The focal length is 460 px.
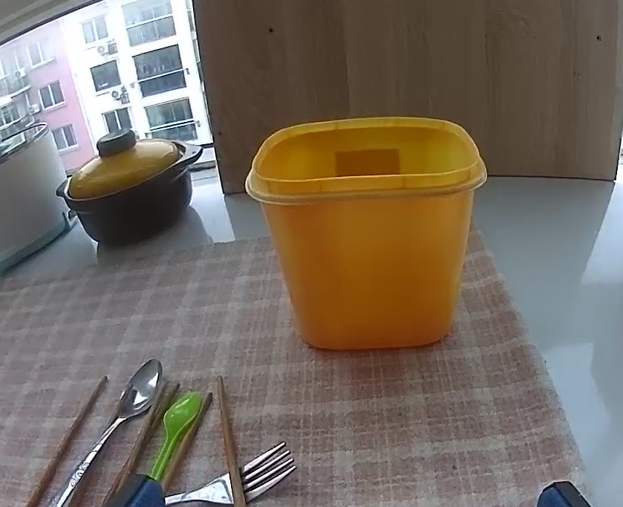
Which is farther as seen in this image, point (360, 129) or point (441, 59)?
point (441, 59)

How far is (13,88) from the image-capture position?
0.635 m

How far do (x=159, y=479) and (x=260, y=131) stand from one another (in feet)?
1.404

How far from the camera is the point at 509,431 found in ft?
0.843

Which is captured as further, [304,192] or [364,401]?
[364,401]

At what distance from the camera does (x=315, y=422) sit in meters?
0.285

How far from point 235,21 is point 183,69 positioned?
181 mm

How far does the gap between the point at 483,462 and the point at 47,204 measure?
610 millimetres

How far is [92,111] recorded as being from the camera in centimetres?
67.7

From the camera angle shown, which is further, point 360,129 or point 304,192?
point 360,129

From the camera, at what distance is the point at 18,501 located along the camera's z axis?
0.819 ft

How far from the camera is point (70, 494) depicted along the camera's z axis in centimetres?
24.8

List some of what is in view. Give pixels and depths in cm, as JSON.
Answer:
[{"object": "metal fork", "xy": [217, 491], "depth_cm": 24.5}]

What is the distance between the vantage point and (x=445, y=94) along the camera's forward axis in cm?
53.0

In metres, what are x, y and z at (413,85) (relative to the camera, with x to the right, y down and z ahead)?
(0.119, -0.210, 0.528)

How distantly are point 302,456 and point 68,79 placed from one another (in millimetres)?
692

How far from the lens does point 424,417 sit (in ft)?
0.908

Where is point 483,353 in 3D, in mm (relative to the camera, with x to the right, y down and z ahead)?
(128, 71, 316)
